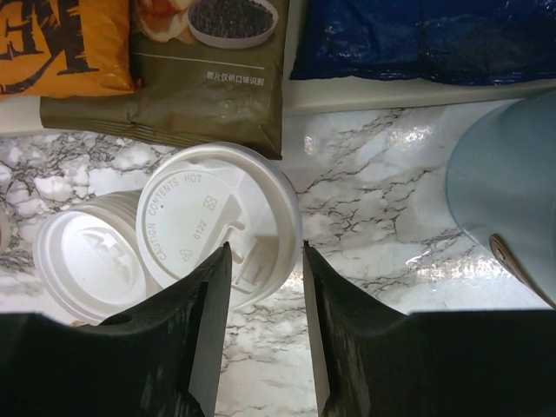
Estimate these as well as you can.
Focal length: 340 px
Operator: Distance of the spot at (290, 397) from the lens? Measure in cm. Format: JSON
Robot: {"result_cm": 29.0}
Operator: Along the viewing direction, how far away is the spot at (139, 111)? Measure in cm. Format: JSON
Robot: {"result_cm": 21.7}
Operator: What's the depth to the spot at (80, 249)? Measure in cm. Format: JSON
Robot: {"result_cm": 25.2}
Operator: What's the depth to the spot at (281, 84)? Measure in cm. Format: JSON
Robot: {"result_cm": 19.4}
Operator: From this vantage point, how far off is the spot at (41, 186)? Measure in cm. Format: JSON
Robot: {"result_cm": 30.8}
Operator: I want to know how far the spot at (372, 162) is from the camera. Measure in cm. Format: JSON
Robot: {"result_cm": 24.3}
